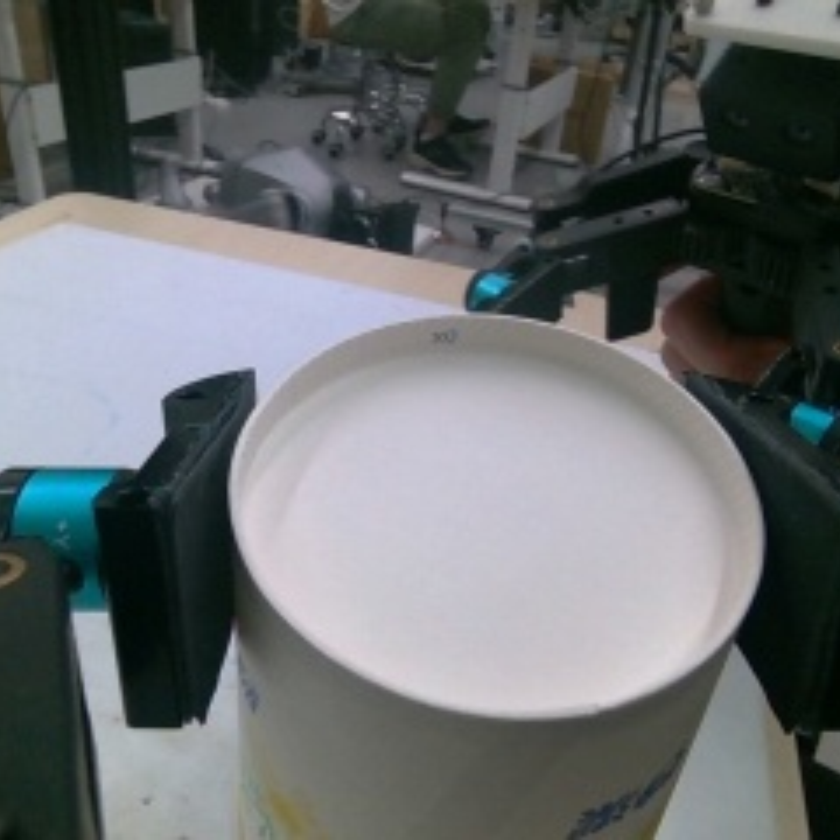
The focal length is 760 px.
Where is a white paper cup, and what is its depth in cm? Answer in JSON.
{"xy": [495, 498], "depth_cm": 8.9}
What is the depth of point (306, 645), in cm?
7.2
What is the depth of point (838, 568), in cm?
7.5
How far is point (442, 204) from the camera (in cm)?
244.5
